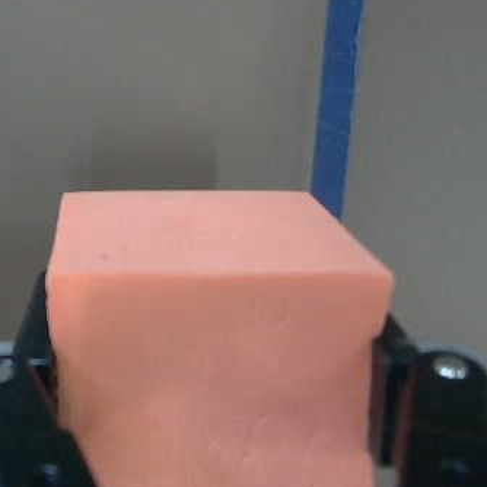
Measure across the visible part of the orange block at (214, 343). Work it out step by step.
True size ≈ 5.7 cm
Opposite edges: (53, 343), (369, 343)
Size in pixels = 369 − 53 = 316 px
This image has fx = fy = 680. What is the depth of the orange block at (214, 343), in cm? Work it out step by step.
Distance = focal length × true size / size in pixels = 680 × 5.7 / 316 = 12.3 cm
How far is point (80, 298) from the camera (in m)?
0.12
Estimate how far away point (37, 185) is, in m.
0.19
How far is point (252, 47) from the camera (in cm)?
18.7
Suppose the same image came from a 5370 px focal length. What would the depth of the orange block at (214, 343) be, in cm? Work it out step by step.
Distance = focal length × true size / size in pixels = 5370 × 5.7 / 316 = 96.9 cm
